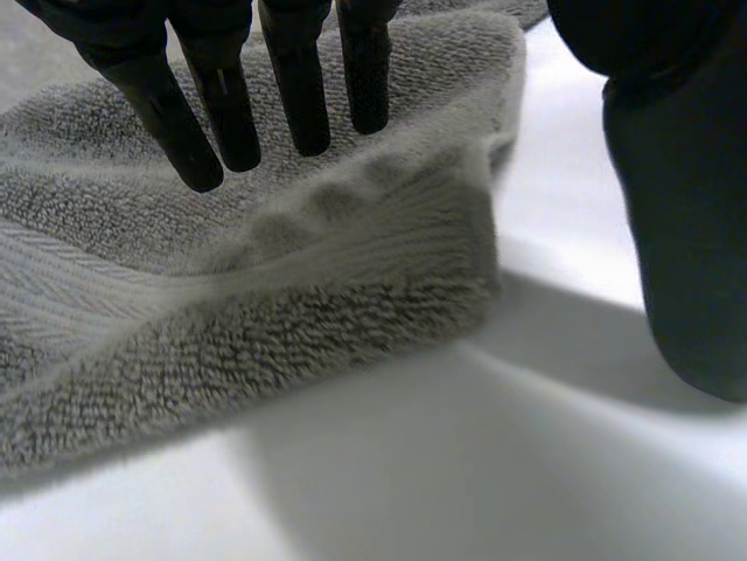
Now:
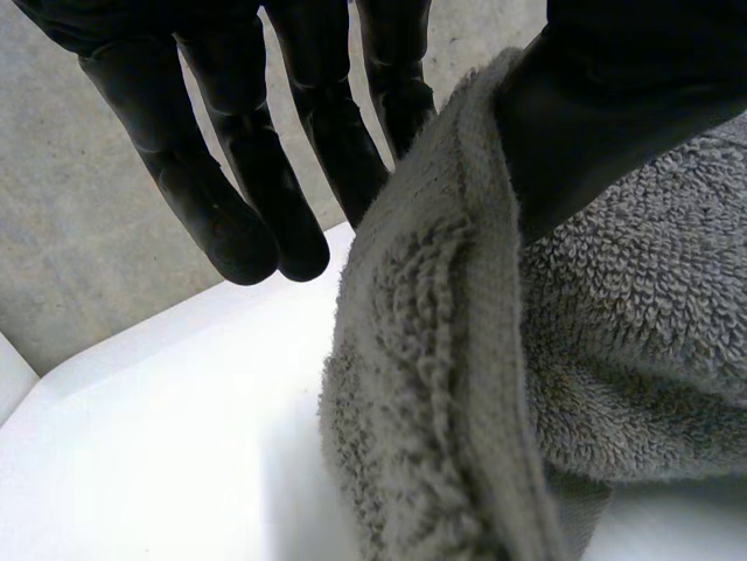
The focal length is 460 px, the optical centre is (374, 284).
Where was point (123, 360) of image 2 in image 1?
out of view
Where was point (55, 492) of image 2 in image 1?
out of view
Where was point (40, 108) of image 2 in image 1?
out of view
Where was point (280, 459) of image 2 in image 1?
out of view
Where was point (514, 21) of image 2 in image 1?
out of view
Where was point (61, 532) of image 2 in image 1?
out of view
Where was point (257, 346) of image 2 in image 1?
out of view
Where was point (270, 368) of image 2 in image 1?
out of view
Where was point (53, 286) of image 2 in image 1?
out of view
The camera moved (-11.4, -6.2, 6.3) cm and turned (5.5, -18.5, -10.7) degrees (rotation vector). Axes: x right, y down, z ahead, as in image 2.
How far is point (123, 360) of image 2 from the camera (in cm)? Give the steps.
Same point in image 1: out of view, so can't triangulate
Depth ~ 50.7 cm
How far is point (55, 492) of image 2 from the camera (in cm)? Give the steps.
Same point in image 1: out of view, so can't triangulate
Depth ~ 32.2 cm
